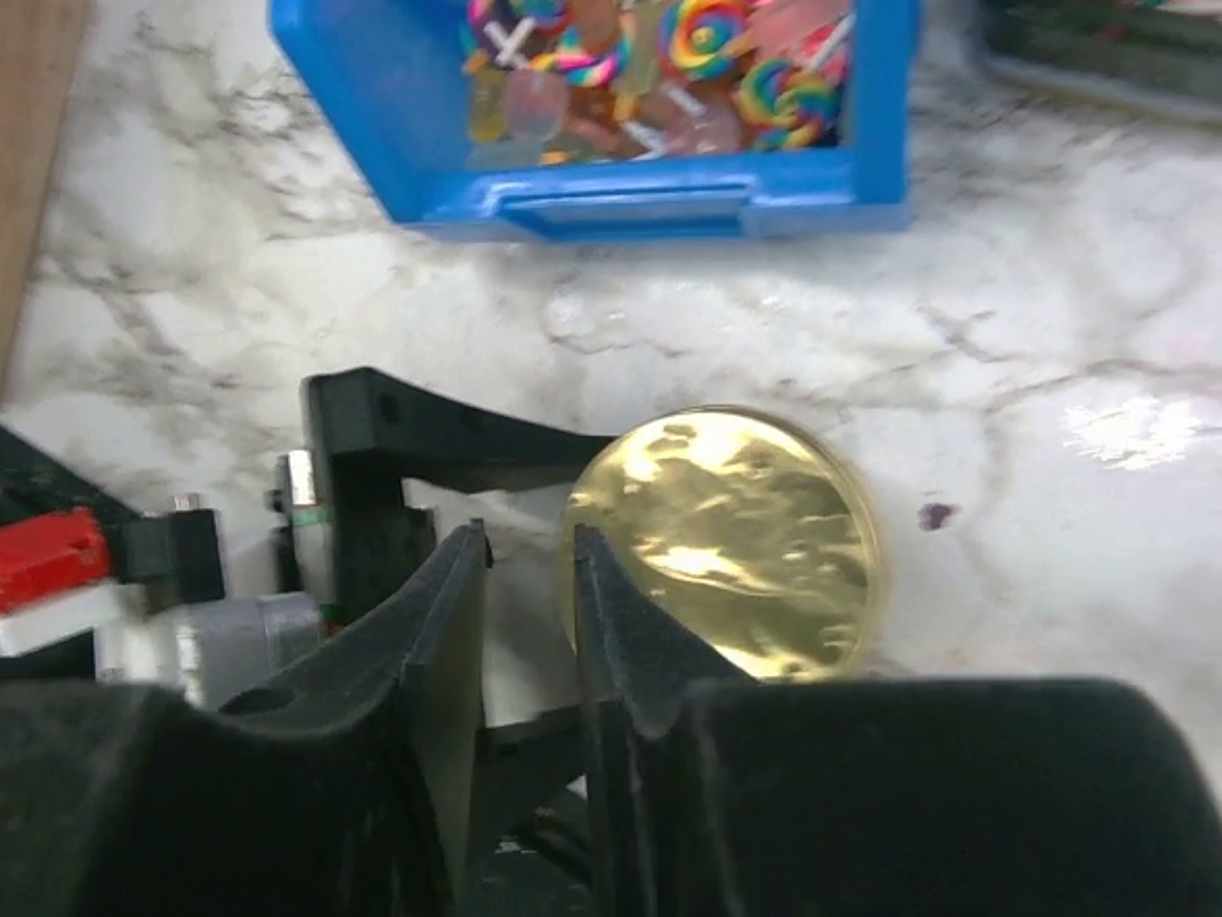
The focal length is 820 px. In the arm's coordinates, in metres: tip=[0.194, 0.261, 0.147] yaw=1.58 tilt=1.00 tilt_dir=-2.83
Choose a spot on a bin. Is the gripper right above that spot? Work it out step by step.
Bin: at (366, 9)
Going straight down, the gripper lands at: (651, 530)
Error right in the image ≈ -0.068 m
Error up in the image ≈ 0.143 m
Image right, in the arm's axes = (cos(yaw), sin(yaw)) = (cos(1.58), sin(1.58)) = (-0.009, 1.000)
Image up, in the arm's axes = (-sin(yaw), cos(yaw)) = (-1.000, -0.009)
Move = error right · image right + error up · image up = -0.068 · (-0.009, 1.000) + 0.143 · (-1.000, -0.009) = (-0.142, -0.069) m
New position = tip + move = (0.194, 0.261) + (-0.142, -0.069) = (0.052, 0.192) m
Length of the move = √((-0.142)² + (-0.069)²) = 0.158 m
Lined up (within 0.02 m)? 0.158 ≥ 0.02, so no
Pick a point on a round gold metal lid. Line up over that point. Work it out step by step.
Round gold metal lid: at (739, 528)
Going straight down, the gripper lands at: (651, 530)
Error right in the image ≈ 0.023 m
Error up in the image ≈ 0.001 m
Image right, in the arm's axes = (cos(yaw), sin(yaw)) = (cos(1.58), sin(1.58)) = (-0.009, 1.000)
Image up, in the arm's axes = (-sin(yaw), cos(yaw)) = (-1.000, -0.009)
Move = error right · image right + error up · image up = 0.023 · (-0.009, 1.000) + 0.001 · (-1.000, -0.009) = (-0.001, 0.023) m
New position = tip + move = (0.194, 0.261) + (-0.001, 0.023) = (0.193, 0.284) m
Length of the move = √((-0.001)² + 0.023²) = 0.023 m
Lined up already (within 0.02 m)? 0.023 ≥ 0.02, so no
